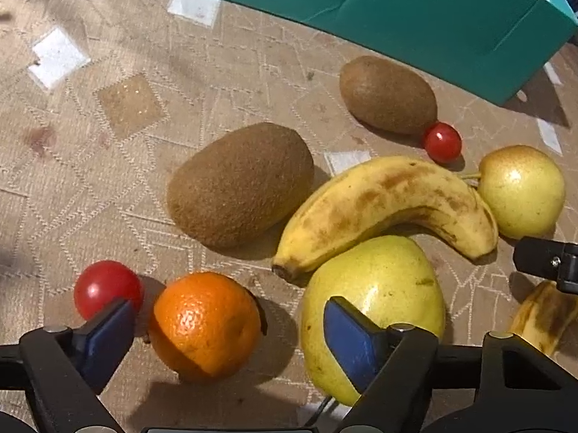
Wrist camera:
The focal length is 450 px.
1. Scanning the photo from top to bottom, which of the cherry tomato at (107, 279) or the kiwi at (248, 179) would you reach last? Answer in JSON.
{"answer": "the cherry tomato"}
2. Packing a shelf left to right in the order shown in the photo, does the kiwi go in after or before the banana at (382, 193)? Answer in JSON.
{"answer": "before"}
3. Counting pixel rows from the top of the image, which of the orange at (204, 323) or the kiwi has the lower row index? Answer in JSON.
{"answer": "the kiwi"}
4. Suppose the cherry tomato at (107, 279) gets nudged to the left in the picture; would it end up more centred? Answer in JSON.
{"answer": "no"}
5. If a robot mixed up left and right and fetched what it thought was the right one of the cherry tomato at (107, 279) and the kiwi in this image, which would it bring, the kiwi or the cherry tomato at (107, 279)? Answer in JSON.
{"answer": "the cherry tomato"}
6. In a Ken Burns effect going from the banana to the orange at (204, 323), does the view drift left or right? Answer in JSON.
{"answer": "left"}
